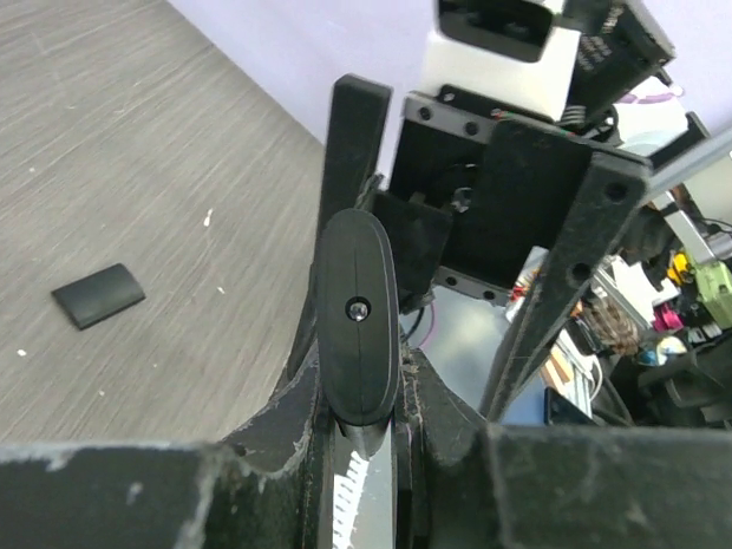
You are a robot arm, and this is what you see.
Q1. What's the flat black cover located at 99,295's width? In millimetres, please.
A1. Maybe 40mm.

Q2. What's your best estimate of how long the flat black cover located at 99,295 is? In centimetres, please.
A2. I'd say 6.4cm.

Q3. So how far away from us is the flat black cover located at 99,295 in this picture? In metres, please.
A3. 0.428m.

